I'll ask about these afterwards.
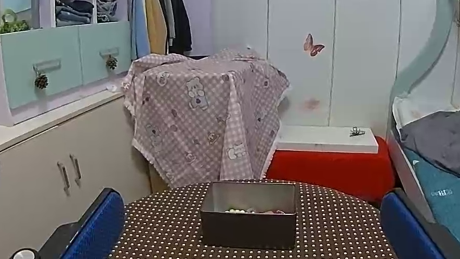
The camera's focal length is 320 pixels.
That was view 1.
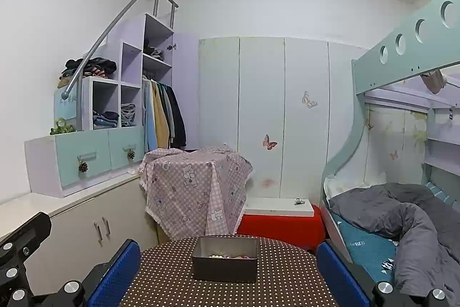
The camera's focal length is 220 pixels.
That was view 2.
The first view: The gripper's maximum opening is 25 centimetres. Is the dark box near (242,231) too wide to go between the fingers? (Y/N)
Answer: N
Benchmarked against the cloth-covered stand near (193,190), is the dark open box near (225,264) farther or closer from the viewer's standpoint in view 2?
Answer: Closer
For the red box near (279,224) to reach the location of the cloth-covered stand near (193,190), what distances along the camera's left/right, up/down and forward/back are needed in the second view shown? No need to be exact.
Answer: Left 60 centimetres / up 28 centimetres / back 35 centimetres
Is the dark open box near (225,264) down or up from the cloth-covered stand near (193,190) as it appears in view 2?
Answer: Down
